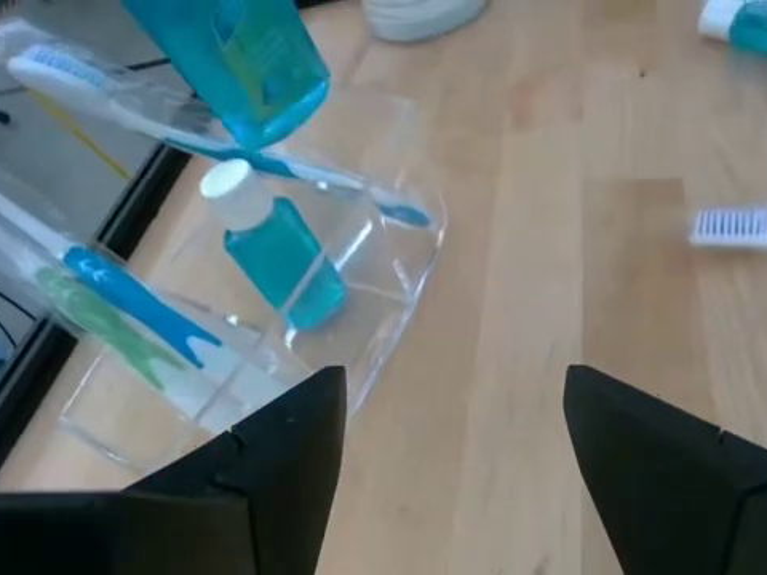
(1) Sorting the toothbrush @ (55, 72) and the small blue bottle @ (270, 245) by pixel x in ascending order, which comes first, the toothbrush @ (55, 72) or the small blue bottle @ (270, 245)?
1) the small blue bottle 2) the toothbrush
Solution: 2)
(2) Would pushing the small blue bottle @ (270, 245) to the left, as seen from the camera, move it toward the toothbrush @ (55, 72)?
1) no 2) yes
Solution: 2)
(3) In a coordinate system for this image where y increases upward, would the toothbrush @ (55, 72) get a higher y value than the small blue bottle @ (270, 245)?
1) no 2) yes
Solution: 2)
